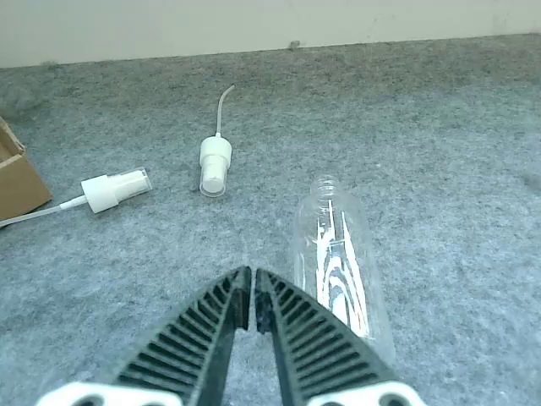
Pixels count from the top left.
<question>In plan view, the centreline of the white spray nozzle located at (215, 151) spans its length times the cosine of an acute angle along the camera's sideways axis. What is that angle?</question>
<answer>83 degrees</answer>
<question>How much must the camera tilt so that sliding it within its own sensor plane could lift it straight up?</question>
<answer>47 degrees</answer>
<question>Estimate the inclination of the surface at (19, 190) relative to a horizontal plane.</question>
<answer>88 degrees</answer>
